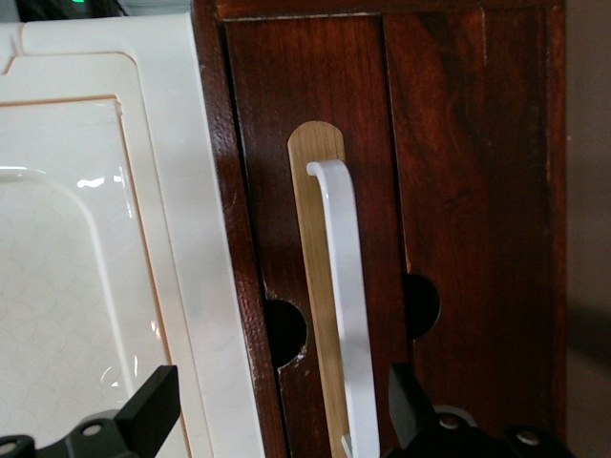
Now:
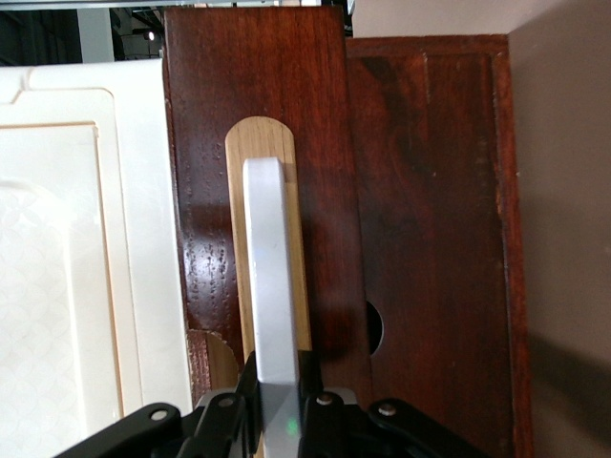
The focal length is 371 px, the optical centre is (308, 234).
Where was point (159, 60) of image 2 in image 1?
[187, 17]
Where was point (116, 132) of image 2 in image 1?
[144, 107]
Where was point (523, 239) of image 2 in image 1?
[568, 204]
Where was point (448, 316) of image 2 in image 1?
[499, 284]
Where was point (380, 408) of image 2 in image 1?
on the gripper
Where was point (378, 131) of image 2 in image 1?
[436, 98]
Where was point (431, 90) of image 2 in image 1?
[488, 51]
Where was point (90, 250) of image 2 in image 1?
[126, 248]
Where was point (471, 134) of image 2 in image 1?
[525, 98]
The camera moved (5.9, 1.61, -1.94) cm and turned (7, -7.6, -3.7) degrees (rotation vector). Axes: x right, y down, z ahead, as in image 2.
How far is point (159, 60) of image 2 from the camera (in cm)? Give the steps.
In image 1: (187, 17)
Lens distortion: small
Without the rotation = (187, 17) rotated by (-7, 7.6, 3.7) degrees = (256, 74)
Parallax in x = 256 - 159 = 97 px
Pixels from centre = 256 - 308 = -52 px
Depth = (focal length * move right - pixels from centre * move ahead) / parallax = (371 * 5.9 - (-52) * (-1.94)) / 97 = (2188.9 - 100.88) / 97 = 2088.02 / 97 = 21.5 cm
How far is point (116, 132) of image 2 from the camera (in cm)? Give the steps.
In image 1: (144, 107)
Lens distortion: small
Without the rotation = (144, 107) rotated by (-7, 7.6, 3.7) degrees = (211, 152)
Parallax in x = 211 - 116 = 95 px
Pixels from centre = 211 - 308 = -97 px
Depth = (focal length * move right - pixels from centre * move ahead) / parallax = (371 * 5.9 - (-97) * (-1.94)) / 95 = (2188.9 - 188.18) / 95 = 2000.72 / 95 = 21.1 cm
